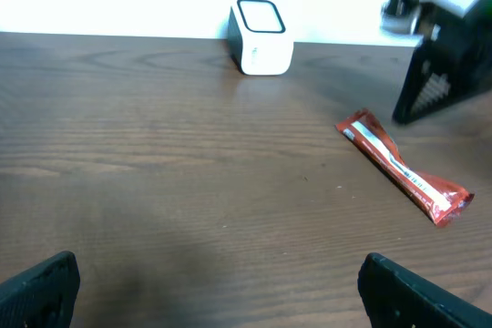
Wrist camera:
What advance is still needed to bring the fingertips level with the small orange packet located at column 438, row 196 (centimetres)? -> about 20 centimetres
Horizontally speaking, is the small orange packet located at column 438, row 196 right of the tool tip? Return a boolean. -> true
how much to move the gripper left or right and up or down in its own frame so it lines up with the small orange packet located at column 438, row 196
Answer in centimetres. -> right by 24 centimetres, then down by 10 centimetres
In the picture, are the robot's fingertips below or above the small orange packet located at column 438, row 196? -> below
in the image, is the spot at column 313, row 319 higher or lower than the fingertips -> lower
